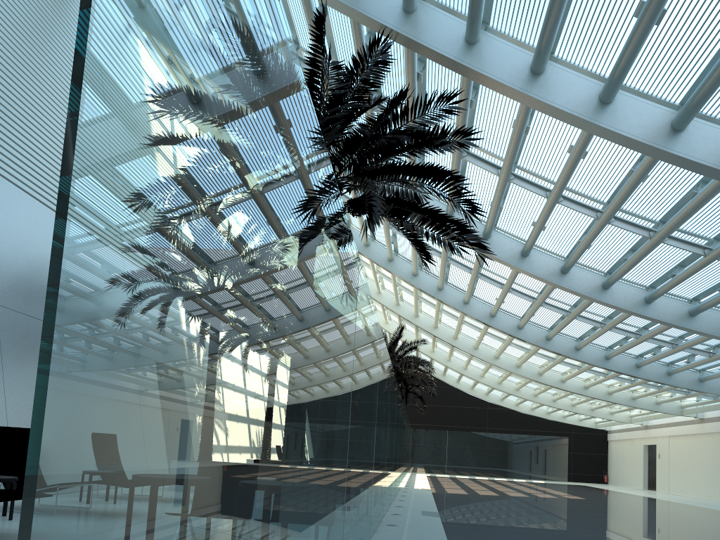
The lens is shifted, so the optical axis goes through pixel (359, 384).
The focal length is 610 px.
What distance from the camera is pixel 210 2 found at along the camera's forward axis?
1492 mm

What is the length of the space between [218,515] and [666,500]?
24.3m

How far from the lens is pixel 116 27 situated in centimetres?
106

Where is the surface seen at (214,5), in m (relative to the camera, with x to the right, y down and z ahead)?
(-0.36, -0.94, 1.52)

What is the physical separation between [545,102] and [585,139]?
1.17 m

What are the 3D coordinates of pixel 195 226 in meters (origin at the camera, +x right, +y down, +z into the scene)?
(-0.39, -0.38, 1.46)

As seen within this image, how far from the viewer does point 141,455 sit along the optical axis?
4.06 ft

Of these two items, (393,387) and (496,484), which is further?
(496,484)

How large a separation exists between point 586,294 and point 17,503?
1172 cm

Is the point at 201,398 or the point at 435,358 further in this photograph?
the point at 435,358

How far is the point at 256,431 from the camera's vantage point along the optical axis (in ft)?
6.89

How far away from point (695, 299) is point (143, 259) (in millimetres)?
14538

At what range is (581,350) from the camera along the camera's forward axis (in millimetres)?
19442

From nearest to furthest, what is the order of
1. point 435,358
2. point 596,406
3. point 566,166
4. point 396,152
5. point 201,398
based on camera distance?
point 201,398 < point 396,152 < point 566,166 < point 596,406 < point 435,358

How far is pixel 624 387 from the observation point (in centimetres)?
2308

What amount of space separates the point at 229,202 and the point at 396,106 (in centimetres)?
587

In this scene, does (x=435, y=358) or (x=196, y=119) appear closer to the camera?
(x=196, y=119)

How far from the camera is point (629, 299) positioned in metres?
13.5

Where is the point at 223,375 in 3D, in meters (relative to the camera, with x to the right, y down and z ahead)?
(-0.38, -0.02, 1.72)

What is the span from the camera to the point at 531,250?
13827mm

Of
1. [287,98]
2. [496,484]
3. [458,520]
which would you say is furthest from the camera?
[496,484]

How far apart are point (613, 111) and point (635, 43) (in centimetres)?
116

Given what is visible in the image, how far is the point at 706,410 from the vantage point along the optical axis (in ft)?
74.4
